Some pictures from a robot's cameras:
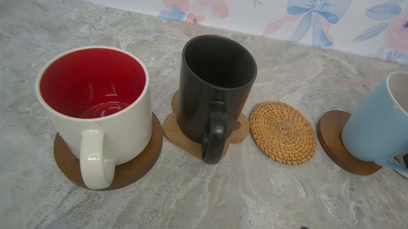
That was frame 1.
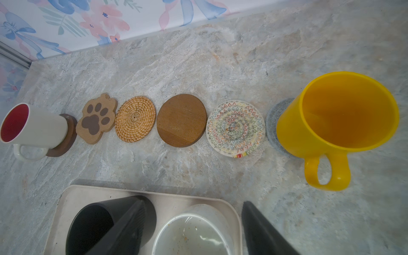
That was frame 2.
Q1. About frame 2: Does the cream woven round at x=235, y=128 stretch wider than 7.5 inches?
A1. no

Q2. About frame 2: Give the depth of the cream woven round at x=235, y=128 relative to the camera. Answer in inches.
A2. 10.5 inches

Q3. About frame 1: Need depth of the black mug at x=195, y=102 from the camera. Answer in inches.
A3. 8.7 inches

